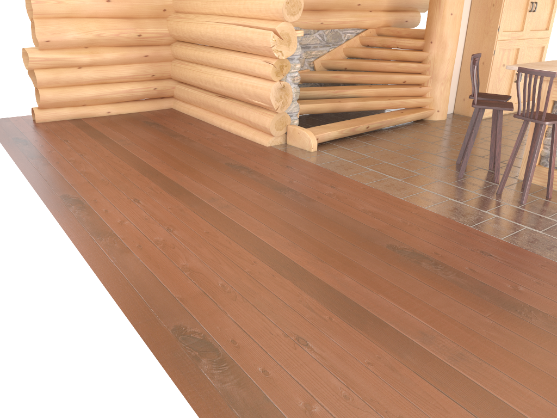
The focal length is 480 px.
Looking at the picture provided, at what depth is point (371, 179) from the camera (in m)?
5.56

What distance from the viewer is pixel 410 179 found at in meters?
5.56

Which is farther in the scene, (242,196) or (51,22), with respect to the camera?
(51,22)

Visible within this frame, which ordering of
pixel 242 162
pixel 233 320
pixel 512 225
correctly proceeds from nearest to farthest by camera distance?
pixel 233 320 → pixel 512 225 → pixel 242 162

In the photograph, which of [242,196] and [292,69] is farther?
[292,69]

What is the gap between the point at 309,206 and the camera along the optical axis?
4791mm

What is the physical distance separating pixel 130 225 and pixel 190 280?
1142 mm

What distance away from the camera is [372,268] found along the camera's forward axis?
3.71 metres

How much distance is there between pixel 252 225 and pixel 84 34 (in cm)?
517

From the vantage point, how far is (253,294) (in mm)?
3348

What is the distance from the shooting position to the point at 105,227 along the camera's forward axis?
428cm

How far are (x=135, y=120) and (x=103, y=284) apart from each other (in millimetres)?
5153

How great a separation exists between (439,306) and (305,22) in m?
5.93

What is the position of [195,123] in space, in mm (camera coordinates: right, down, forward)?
(-1351, -1387, 7859)

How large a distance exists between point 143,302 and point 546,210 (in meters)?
3.96

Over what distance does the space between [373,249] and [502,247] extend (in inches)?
43.2

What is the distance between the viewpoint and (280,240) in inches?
161

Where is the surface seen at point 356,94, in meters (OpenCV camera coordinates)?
(1.28, -1.87, 7.92)

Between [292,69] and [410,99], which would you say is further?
[410,99]

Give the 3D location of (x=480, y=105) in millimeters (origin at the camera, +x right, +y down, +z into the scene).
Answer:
(2213, -1138, 5297)

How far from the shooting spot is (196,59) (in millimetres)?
7918

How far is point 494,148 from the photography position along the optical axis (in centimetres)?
587

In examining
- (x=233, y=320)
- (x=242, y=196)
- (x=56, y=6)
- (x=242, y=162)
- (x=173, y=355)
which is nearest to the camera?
(x=173, y=355)
